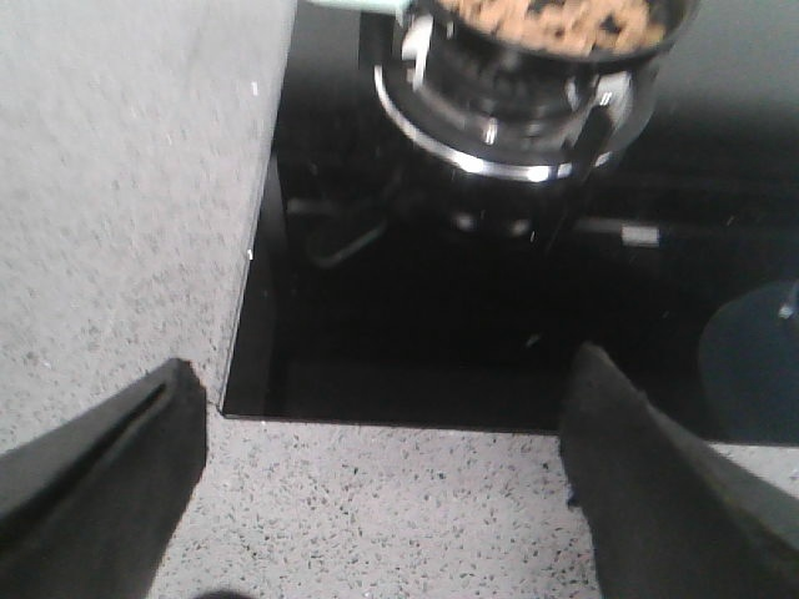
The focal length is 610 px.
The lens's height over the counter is 10.9 inches.
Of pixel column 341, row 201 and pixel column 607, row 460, pixel column 607, row 460 is higher.
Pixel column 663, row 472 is 7.7 inches above the counter.
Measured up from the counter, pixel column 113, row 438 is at 7.7 inches.
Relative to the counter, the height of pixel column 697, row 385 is 0.0 inches.
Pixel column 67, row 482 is 8.0 inches above the counter.
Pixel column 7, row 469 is 8.0 inches above the counter.
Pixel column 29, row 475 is 8.0 inches above the counter.
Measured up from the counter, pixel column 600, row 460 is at 7.0 inches.
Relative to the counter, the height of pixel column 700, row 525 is 7.9 inches.
